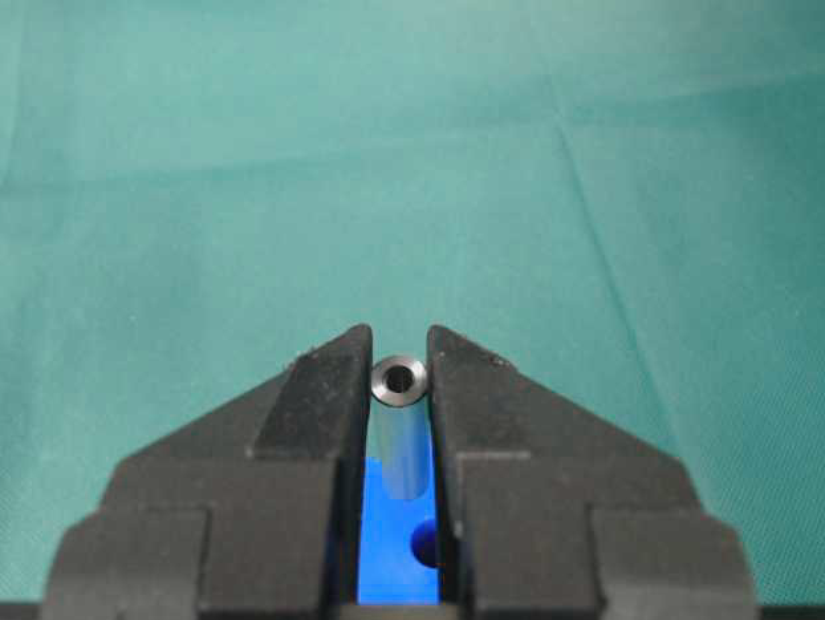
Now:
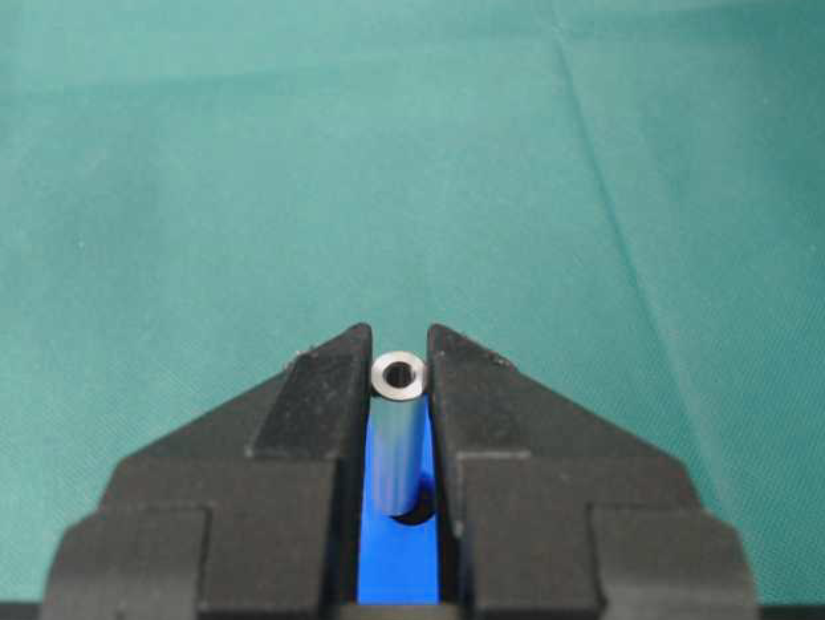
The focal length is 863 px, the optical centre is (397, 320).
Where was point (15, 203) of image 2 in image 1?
[72, 282]
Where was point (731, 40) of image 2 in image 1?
[718, 123]
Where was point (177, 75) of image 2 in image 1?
[215, 163]
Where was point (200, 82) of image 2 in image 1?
[237, 170]
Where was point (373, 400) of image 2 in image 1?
moved
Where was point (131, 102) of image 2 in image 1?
[175, 189]
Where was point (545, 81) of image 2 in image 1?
[549, 164]
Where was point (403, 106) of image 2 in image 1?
[421, 189]
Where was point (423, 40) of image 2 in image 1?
[438, 128]
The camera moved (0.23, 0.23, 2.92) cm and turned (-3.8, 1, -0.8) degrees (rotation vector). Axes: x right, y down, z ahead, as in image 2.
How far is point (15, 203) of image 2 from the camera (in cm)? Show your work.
Match in image 1: (72, 282)
Lens distortion: small
Corrected for the turn = (72, 282) rotated by (3.8, -1, 0.8) degrees = (54, 219)
Disparity in x = 54 - 15 = 39 px
Pixels from centre = 54 - 397 = -343 px
Depth = (focal length * move right - pixels from centre * move ahead) / disparity = (863 * 0.23 - (-343) * 2.92) / 39 = (198.49 - (-1001.56)) / 39 = 1200.05 / 39 = 30.8 cm
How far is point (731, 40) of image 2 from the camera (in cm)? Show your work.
Match in image 1: (718, 123)
Lens distortion: small
Corrected for the turn = (718, 123) rotated by (3.8, -1, 0.8) degrees = (710, 68)
Disparity in y = 68 - 40 = 28 px
Pixels from centre = 68 - 320 = -252 px
Depth = (focal length * move down - pixels from centre * move ahead) / disparity = (863 * 0.23 - (-252) * 2.92) / 28 = (198.49 - (-735.84)) / 28 = 934.33 / 28 = 33.4 cm
